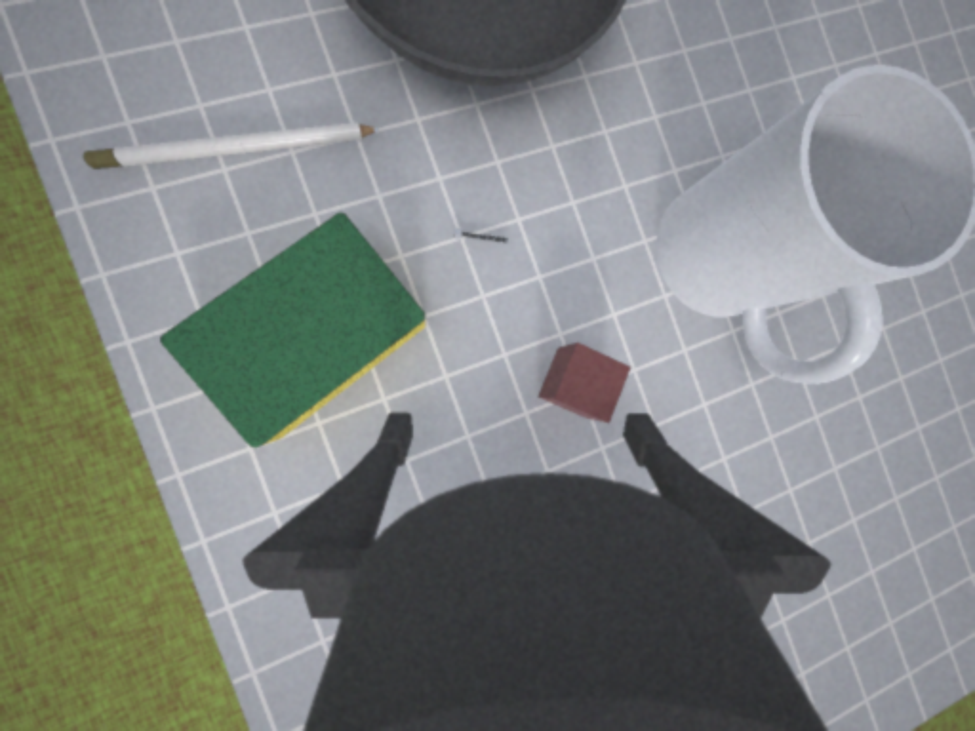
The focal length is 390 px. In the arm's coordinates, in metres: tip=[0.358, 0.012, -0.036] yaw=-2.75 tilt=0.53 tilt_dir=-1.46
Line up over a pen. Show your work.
Pen: at (225, 145)
Spot straight below the gripper: (496, 414)
Error right in the image ≈ -0.124 m
Error up in the image ≈ 0.121 m
Image right, in the arm's axes = (cos(yaw), sin(yaw)) = (cos(-2.75), sin(-2.75)) = (-0.924, -0.382)
Image up, in the arm's axes = (-sin(yaw), cos(yaw)) = (0.382, -0.924)
Move = error right × image right + error up × image up = -0.124 × (-0.924, -0.382) + 0.121 × (0.382, -0.924) = (0.161, -0.064) m
Goal = tip + move = (0.358, 0.012) + (0.161, -0.064) = (0.519, -0.052) m
Distance to move = √(0.161² + (-0.064)²) = 0.173 m
Already lined up (within 0.02 m)? 0.173 ≥ 0.02, so no
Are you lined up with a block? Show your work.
Block: at (585, 381)
Spot straight below the gripper: (496, 414)
Error right in the image ≈ 0.036 m
Error up in the image ≈ 0.016 m
Image right, in the arm's axes = (cos(yaw), sin(yaw)) = (cos(-2.75), sin(-2.75)) = (-0.924, -0.382)
Image up, in the arm's axes = (-sin(yaw), cos(yaw)) = (0.382, -0.924)
Move = error right × image right + error up × image up = 0.036 × (-0.924, -0.382) + 0.016 × (0.382, -0.924) = (-0.027, -0.029) m
Goal = tip + move = (0.358, 0.012) + (-0.027, -0.029) = (0.331, -0.017) m
Distance to move = √((-0.027)² + (-0.029)²) = 0.040 m
Lined up (within 0.02 m)? 0.040 ≥ 0.02, so no
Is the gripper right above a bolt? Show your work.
Bolt: at (467, 235)
Spot straight below the gripper: (496, 414)
Error right in the image ≈ -0.015 m
Error up in the image ≈ 0.089 m
Image right, in the arm's axes = (cos(yaw), sin(yaw)) = (cos(-2.75), sin(-2.75)) = (-0.924, -0.382)
Image up, in the arm's axes = (-sin(yaw), cos(yaw)) = (0.382, -0.924)
Move = error right × image right + error up × image up = -0.015 × (-0.924, -0.382) + 0.089 × (0.382, -0.924) = (0.048, -0.077) m
Goal = tip + move = (0.358, 0.012) + (0.048, -0.077) = (0.406, -0.065) m
Distance to move = √(0.048² + (-0.077)²) = 0.091 m
Lined up (within 0.02 m)? 0.091 ≥ 0.02, so no
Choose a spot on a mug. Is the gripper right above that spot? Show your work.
Mug: at (865, 189)
Spot straight below the gripper: (496, 414)
Error right in the image ≈ 0.155 m
Error up in the image ≈ 0.101 m
Image right, in the arm's axes = (cos(yaw), sin(yaw)) = (cos(-2.75), sin(-2.75)) = (-0.924, -0.382)
Image up, in the arm's axes = (-sin(yaw), cos(yaw)) = (0.382, -0.924)
Move = error right × image right + error up × image up = 0.155 × (-0.924, -0.382) + 0.101 × (0.382, -0.924) = (-0.105, -0.153) m
Goal = tip + move = (0.358, 0.012) + (-0.105, -0.153) = (0.253, -0.141) m
Distance to move = √((-0.105)² + (-0.153)²) = 0.186 m
Lined up (within 0.02 m)? 0.186 ≥ 0.02, so no
